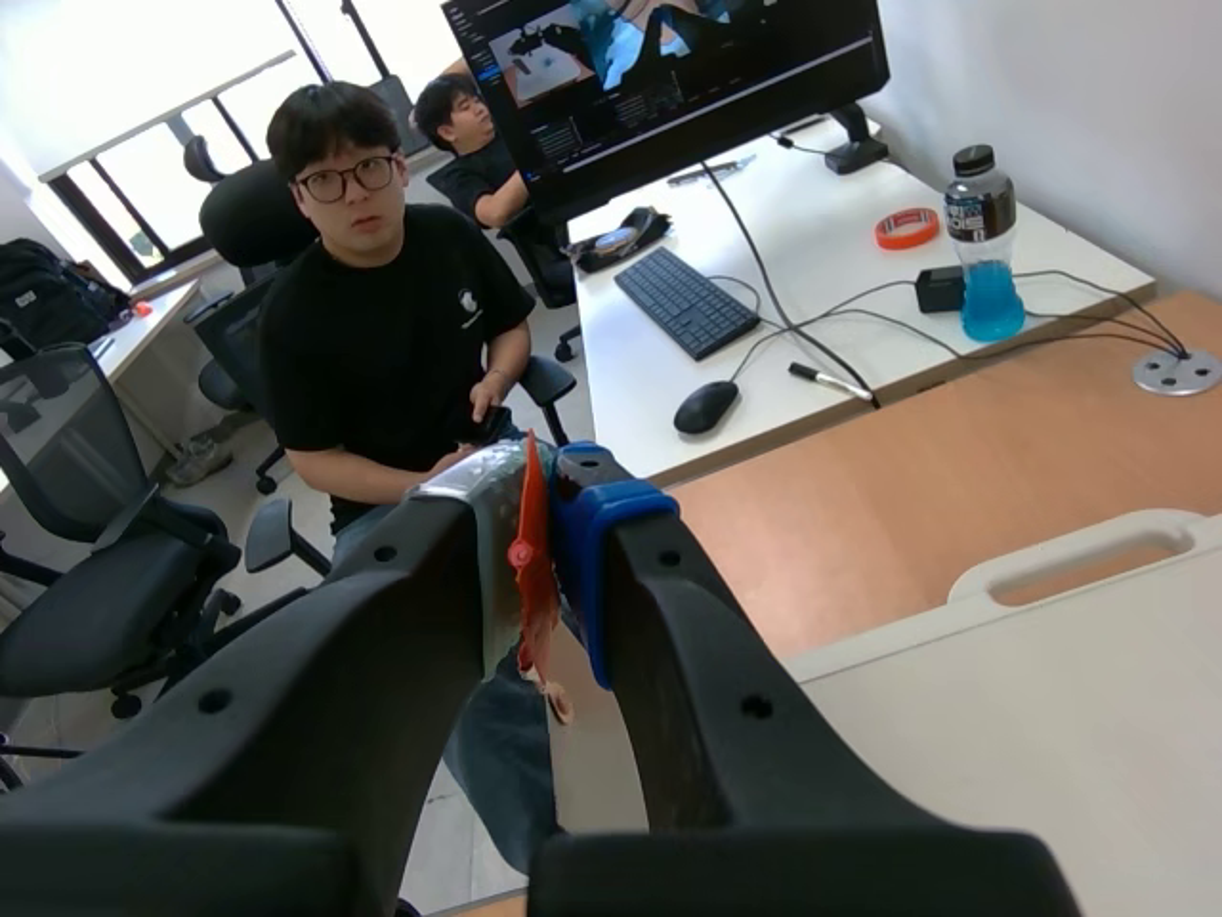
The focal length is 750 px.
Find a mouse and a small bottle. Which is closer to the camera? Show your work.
Mouse: pixel (701, 411), depth ≈ 96.8 cm
Small bottle: pixel (982, 209), depth ≈ 78.6 cm
Compare the depths: 78.6 < 96.8
Answer: small bottle
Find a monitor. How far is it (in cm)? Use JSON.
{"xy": [608, 94], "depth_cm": 117.1}
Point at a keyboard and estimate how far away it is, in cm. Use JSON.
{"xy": [694, 310], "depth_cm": 119.3}
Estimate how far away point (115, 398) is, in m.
1.761
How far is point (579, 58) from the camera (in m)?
1.141
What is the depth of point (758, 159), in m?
1.623
